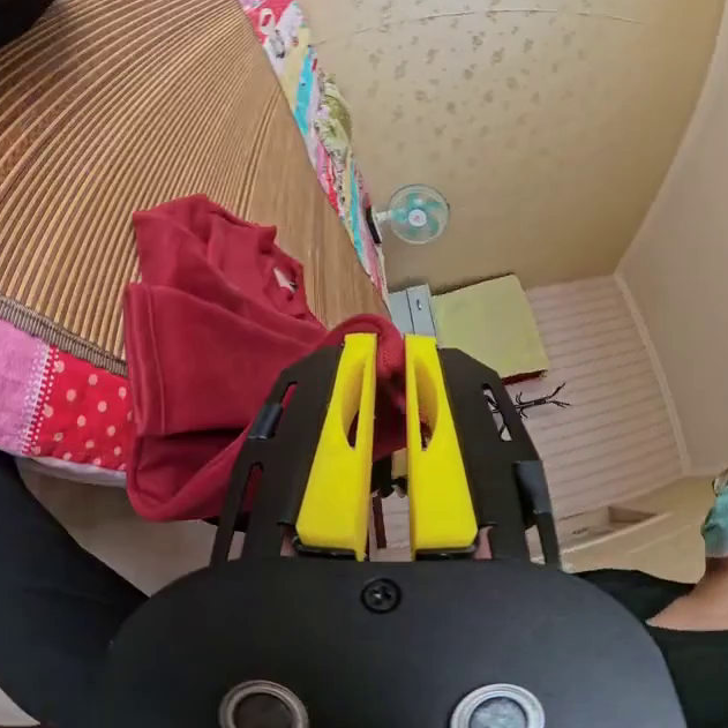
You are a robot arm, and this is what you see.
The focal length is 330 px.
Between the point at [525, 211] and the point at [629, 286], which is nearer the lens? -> the point at [525, 211]
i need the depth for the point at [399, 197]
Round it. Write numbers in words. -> one hundred ninety-eight centimetres
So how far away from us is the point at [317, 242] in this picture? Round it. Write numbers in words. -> ninety-six centimetres
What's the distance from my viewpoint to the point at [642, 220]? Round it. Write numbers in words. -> two hundred thirty-six centimetres
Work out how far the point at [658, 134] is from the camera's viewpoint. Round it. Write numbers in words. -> one hundred forty-six centimetres
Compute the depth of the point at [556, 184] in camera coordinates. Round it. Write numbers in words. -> two hundred seven centimetres
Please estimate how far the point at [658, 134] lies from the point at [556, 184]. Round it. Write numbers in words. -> one hundred three centimetres
